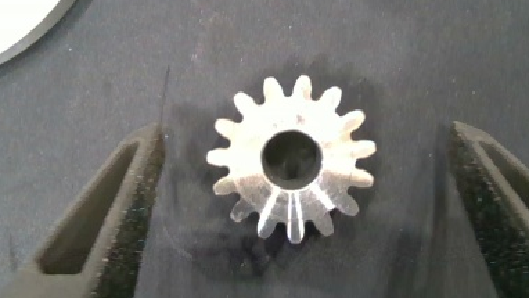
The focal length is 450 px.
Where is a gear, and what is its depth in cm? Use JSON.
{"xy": [292, 154], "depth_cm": 13.3}
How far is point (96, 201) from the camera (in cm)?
9.6
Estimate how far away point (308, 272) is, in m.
0.140
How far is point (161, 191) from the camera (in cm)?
14.0
